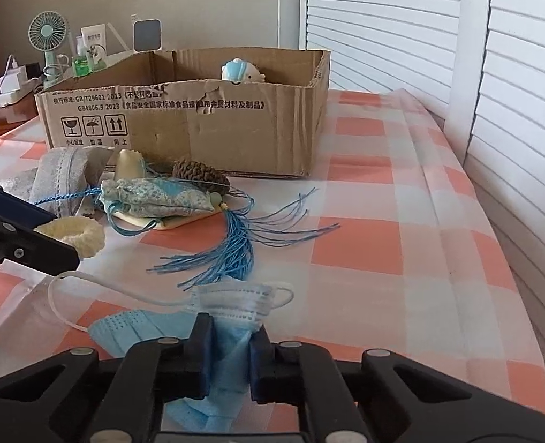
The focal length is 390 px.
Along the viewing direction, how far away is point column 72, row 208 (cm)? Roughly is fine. From where the picture was taken, point column 72, row 208 is about 26 cm away.
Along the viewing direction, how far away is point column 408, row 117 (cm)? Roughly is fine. From where the picture was taken, point column 408, row 117 is about 48 cm away.
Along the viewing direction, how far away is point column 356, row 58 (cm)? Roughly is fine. From where the picture was taken, point column 356, row 58 is about 77 cm away.
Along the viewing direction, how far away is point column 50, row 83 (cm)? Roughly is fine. From where the picture was taken, point column 50, row 83 is about 81 cm away.
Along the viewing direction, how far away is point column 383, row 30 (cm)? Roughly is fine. From where the picture was taken, point column 383, row 30 is about 65 cm away.
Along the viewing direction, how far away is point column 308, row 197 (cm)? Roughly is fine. From where the picture was taken, point column 308, row 197 is about 30 cm away.
